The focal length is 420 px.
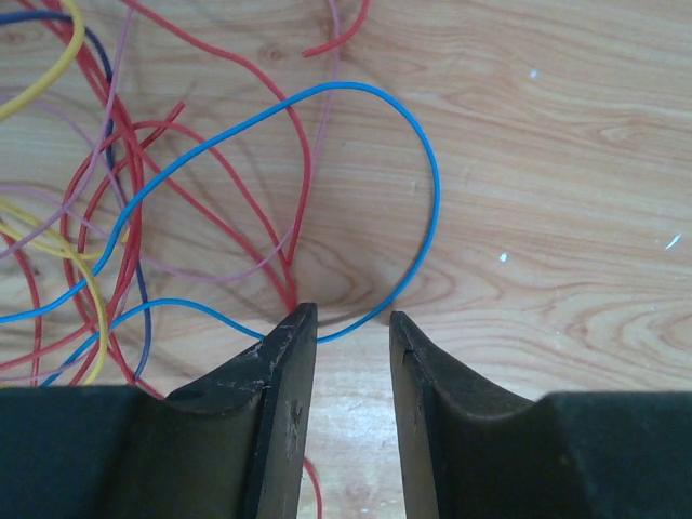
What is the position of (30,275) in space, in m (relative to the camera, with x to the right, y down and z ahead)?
(-0.109, 0.004, 0.141)

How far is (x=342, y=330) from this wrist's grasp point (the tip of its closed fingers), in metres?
0.008

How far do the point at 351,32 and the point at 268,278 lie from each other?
0.273ft

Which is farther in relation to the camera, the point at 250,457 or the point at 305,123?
the point at 305,123

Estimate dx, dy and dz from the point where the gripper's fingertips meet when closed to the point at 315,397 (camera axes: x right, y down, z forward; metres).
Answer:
(-0.014, 0.033, 0.012)

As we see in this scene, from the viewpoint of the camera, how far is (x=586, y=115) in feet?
0.458

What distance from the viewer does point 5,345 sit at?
5.83 inches

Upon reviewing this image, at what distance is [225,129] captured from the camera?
0.438ft

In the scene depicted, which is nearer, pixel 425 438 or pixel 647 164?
pixel 425 438

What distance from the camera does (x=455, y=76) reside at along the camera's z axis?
13.4cm

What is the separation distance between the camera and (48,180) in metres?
0.134

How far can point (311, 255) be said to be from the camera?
14.6 cm

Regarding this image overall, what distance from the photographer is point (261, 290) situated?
0.149 metres

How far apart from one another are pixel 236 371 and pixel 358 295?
69mm

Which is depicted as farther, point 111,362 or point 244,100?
point 111,362

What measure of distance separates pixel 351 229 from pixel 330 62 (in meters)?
0.053

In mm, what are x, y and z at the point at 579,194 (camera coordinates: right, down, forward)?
(79, -24, 147)

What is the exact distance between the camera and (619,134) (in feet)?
0.466

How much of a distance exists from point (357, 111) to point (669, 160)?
0.362 feet

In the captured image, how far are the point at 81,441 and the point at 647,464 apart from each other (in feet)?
0.141

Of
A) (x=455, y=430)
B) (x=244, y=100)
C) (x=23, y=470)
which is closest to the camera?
(x=23, y=470)

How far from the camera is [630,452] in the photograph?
0.032 metres

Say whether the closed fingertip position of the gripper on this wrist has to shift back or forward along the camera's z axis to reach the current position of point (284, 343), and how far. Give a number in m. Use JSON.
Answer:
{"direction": "back", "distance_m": 0.043}

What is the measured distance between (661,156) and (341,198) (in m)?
0.112

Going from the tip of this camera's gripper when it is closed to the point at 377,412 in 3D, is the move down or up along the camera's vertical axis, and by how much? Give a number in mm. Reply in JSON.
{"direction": "down", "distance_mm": 40}

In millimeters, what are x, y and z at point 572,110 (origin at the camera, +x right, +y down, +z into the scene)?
(73, -51, 139)

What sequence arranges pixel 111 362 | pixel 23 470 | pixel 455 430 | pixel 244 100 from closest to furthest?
1. pixel 23 470
2. pixel 455 430
3. pixel 244 100
4. pixel 111 362
